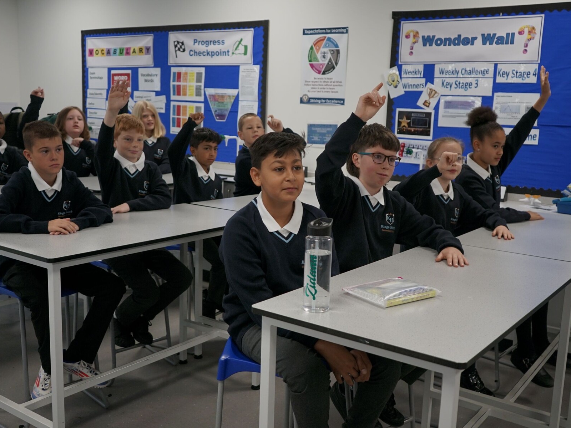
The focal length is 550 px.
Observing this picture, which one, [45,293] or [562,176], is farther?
[562,176]

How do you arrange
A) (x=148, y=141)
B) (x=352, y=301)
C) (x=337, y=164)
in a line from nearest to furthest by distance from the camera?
(x=352, y=301)
(x=337, y=164)
(x=148, y=141)

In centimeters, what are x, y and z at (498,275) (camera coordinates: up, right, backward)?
(-20, 70, -182)

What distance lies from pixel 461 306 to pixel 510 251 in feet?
2.69

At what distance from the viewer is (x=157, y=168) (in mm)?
3171

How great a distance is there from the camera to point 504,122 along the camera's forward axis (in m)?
3.87

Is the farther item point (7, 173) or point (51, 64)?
point (51, 64)

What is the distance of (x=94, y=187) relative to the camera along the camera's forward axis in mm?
3894

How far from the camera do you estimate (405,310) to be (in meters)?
1.44

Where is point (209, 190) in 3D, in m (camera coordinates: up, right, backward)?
(0.15, -0.50, -3.65)

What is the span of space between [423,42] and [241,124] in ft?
4.89

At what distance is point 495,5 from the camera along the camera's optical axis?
151 inches

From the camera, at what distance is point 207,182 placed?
362 cm

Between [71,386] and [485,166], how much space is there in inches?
90.1

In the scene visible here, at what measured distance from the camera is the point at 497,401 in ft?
7.10

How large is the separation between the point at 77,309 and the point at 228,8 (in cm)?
321

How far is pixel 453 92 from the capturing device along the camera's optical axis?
4.04 m

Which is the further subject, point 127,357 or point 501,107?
point 501,107

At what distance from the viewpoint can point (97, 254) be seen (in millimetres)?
2005

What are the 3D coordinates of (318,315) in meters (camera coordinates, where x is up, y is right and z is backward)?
(-0.25, 0.08, -1.37)

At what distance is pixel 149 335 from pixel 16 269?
0.80 meters

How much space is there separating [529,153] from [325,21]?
76.8 inches

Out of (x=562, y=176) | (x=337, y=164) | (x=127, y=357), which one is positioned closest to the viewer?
(x=337, y=164)
